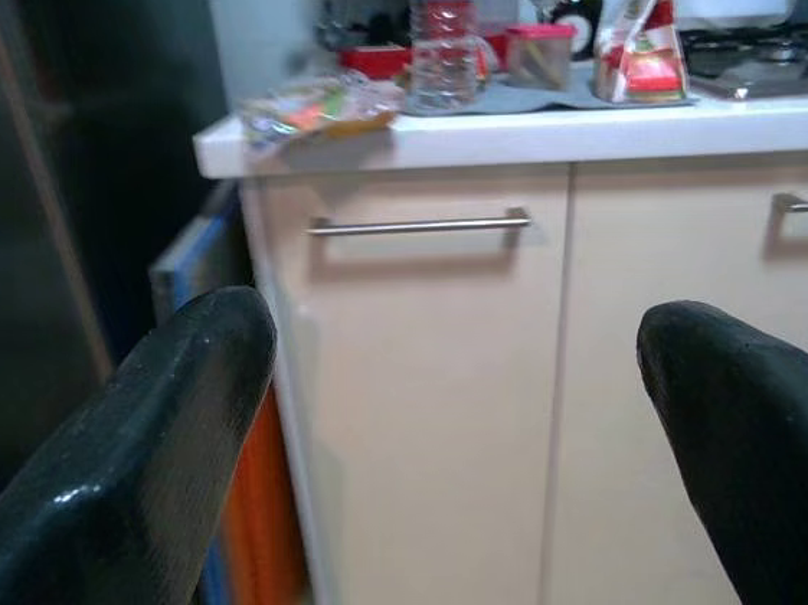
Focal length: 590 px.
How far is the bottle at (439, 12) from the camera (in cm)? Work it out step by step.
Actual size ≈ 6.2 cm
Opposite edges: (411, 12), (476, 12)
Apparent size = 476 - 411 = 65 px
Distance from the camera = focal length × actual size / apparent size = 590 × 6.2 / 65 = 56.3 cm
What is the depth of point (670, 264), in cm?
58.1
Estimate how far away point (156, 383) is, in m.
0.067
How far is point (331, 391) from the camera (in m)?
0.642
